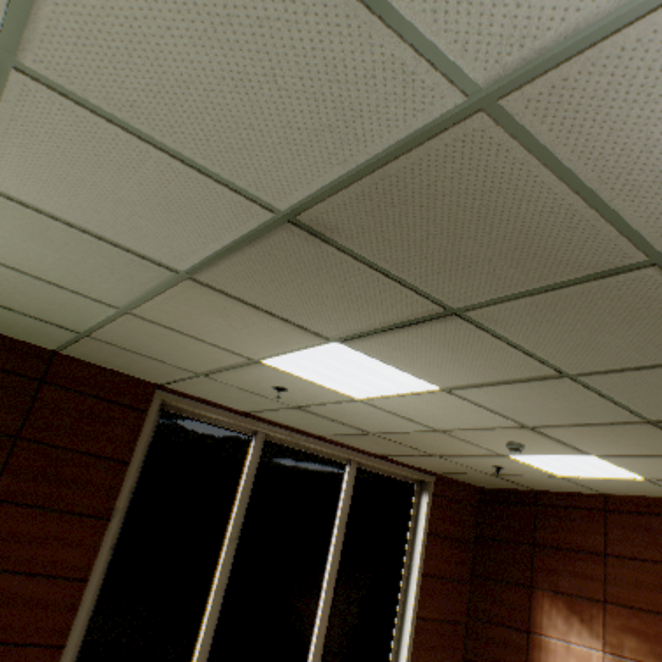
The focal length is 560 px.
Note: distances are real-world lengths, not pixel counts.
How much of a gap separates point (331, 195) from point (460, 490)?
7.02 meters

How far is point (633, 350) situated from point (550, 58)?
188 centimetres

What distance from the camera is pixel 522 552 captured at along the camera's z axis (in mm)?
7490

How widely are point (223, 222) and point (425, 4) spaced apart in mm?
1373

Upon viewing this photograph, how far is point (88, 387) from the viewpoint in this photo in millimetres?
5546

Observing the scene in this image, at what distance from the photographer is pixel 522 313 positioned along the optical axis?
2.57 m

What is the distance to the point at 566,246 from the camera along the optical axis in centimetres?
197

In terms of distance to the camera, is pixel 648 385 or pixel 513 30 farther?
pixel 648 385

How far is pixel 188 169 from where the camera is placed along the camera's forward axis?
206 cm

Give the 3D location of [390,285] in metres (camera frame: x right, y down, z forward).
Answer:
(0.29, -0.22, 2.59)

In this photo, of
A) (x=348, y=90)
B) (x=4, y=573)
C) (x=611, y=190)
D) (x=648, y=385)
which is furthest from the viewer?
(x=4, y=573)

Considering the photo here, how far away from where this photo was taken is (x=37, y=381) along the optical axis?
5.32 m

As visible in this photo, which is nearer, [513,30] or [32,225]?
[513,30]

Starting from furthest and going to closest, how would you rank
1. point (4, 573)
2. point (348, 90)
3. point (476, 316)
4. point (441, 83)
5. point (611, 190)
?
point (4, 573), point (476, 316), point (611, 190), point (348, 90), point (441, 83)

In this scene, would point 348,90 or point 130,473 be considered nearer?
point 348,90

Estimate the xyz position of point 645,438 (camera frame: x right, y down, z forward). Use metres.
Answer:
(2.39, 0.80, 4.11)

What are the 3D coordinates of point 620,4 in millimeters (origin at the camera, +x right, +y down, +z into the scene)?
(610, -689, 1081)

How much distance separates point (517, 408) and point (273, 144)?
2.99 m

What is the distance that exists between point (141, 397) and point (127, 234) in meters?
3.41

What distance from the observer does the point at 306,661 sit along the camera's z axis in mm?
6596

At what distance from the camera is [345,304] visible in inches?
115

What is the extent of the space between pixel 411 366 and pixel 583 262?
1742 mm

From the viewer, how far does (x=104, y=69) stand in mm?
1659
